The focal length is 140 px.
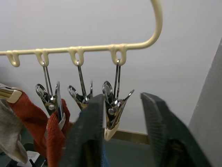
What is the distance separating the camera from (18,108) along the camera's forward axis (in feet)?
0.687

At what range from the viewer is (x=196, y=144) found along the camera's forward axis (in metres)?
0.064

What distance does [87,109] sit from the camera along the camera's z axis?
0.080 m

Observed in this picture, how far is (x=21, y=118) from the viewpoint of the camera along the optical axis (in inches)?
8.42

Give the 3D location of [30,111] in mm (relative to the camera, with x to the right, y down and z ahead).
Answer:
(-131, 46, 216)

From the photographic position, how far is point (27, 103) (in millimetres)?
213

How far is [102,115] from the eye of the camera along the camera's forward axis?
7.8cm

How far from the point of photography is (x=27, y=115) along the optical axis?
0.215m

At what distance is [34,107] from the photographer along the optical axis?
219 millimetres

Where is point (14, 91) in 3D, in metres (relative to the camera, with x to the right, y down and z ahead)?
(-0.148, 0.014, 0.205)

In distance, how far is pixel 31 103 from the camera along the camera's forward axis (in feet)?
0.710
